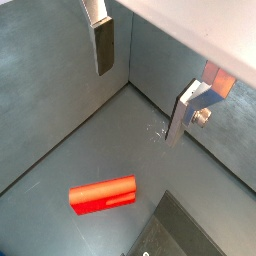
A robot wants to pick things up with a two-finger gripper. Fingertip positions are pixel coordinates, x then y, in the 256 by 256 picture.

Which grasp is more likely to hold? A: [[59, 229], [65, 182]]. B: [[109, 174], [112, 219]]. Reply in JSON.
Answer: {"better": "B", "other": "misses"}

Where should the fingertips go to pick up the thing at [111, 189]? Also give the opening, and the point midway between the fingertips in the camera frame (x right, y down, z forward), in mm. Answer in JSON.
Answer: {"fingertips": [[104, 180], [105, 216]], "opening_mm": 45, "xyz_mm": [-34, 84, 258]}

